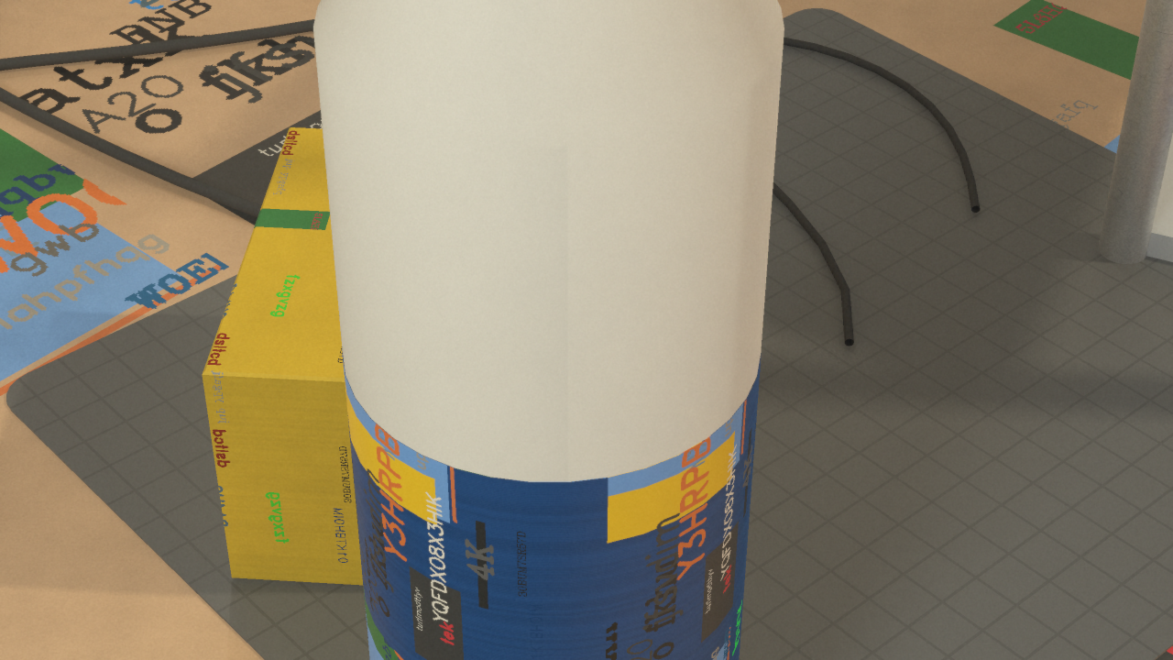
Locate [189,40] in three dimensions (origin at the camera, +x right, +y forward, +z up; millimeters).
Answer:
(-161, 825, 117)

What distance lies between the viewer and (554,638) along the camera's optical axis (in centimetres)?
42.2

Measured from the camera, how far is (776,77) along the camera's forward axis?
376mm

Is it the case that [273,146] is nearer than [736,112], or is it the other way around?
[736,112]

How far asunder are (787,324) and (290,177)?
0.584 ft

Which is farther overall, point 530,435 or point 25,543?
point 25,543

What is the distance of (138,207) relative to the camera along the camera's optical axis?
29.17 inches

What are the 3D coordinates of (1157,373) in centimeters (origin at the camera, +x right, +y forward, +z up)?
(18.7, 66.7, -1.4)

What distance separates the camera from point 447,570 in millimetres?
418

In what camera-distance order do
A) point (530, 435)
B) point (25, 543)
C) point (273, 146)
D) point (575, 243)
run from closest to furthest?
point (575, 243)
point (530, 435)
point (25, 543)
point (273, 146)

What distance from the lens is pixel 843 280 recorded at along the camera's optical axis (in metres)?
0.701

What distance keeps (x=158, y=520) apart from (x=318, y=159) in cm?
11.9

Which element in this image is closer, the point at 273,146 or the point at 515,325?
the point at 515,325

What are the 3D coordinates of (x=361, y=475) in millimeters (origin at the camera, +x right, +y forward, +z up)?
(-47, 428, -31)

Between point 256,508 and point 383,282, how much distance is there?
207 millimetres

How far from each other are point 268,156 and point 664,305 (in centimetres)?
41.9

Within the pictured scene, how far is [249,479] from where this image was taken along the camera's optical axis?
0.566 metres

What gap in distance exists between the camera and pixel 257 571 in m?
0.588

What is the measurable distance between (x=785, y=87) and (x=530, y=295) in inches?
17.98

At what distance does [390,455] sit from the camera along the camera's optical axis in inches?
16.12

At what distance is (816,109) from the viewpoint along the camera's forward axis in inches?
31.24

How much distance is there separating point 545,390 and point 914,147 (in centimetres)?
42.1

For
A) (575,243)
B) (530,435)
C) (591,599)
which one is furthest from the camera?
(591,599)
